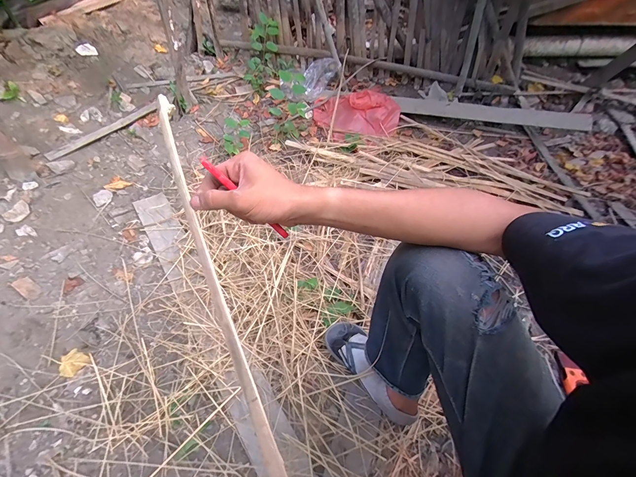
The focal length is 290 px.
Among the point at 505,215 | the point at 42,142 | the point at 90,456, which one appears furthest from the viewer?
the point at 42,142

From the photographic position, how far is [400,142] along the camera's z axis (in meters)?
1.22

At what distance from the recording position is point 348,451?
657 millimetres

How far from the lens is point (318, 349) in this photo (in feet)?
2.59

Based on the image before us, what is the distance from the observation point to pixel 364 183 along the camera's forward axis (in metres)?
1.04

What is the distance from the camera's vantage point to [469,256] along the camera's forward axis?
0.36 meters

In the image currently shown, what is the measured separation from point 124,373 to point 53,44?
134.5 cm

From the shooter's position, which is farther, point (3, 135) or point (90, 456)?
point (3, 135)

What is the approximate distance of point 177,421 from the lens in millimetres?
689

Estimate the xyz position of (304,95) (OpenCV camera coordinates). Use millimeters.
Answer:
(-67, -706, 1413)

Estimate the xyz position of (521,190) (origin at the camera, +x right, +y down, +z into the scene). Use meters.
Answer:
(0.766, -0.179, 1.076)

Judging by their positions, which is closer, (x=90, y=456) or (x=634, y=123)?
(x=90, y=456)

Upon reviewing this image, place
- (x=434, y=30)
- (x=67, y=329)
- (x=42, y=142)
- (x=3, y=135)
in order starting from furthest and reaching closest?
(x=434, y=30) > (x=42, y=142) > (x=3, y=135) > (x=67, y=329)

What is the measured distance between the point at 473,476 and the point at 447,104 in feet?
4.54

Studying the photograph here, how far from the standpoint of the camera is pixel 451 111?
1314 mm

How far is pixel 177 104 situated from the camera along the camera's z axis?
48.55 inches

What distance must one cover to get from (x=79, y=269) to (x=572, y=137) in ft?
6.30

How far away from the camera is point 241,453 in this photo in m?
0.66

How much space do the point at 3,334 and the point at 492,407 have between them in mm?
1076

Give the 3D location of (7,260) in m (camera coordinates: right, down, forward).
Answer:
(-0.888, 0.063, 0.818)

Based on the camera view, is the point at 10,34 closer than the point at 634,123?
Yes

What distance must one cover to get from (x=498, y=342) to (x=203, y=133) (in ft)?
4.25

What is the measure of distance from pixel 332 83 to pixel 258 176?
133.8cm
